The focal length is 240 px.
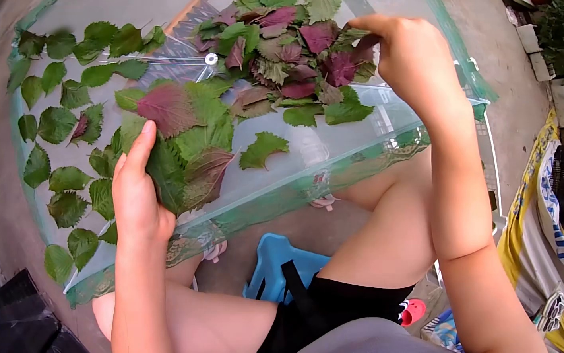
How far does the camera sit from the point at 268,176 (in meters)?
0.27

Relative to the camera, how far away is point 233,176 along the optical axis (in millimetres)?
288

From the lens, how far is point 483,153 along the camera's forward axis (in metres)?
0.58

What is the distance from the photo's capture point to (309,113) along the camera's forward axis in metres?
0.35

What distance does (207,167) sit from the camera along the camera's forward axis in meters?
0.22

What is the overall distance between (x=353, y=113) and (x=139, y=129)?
0.26 m

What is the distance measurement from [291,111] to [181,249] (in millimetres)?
247

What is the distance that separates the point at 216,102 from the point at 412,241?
1.046 feet

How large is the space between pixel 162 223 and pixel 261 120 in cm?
22.2

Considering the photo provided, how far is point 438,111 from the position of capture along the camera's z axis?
0.551ft

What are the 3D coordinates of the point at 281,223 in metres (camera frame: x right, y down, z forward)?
(-0.002, 0.151, 0.784)

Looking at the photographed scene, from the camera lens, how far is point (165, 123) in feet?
0.70

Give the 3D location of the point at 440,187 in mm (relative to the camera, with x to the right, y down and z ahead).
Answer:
(170, 8, 223)

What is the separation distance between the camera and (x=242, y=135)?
0.35 metres

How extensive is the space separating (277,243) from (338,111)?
0.51 m

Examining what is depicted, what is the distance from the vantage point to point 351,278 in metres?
0.39

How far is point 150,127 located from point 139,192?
63 millimetres

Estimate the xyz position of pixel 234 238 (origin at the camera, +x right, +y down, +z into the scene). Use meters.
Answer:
(-0.152, 0.195, 0.748)
